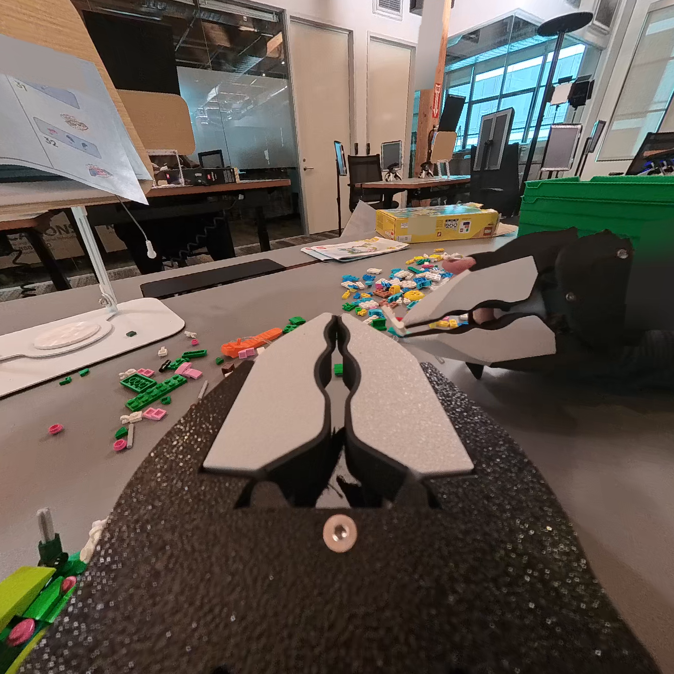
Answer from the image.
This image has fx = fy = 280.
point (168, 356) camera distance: 31.0 cm
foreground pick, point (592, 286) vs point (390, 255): point (592, 286)
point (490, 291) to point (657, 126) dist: 790.7 cm
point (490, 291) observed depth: 18.0 cm
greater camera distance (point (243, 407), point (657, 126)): point (657, 126)
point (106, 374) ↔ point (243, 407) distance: 29.5 cm
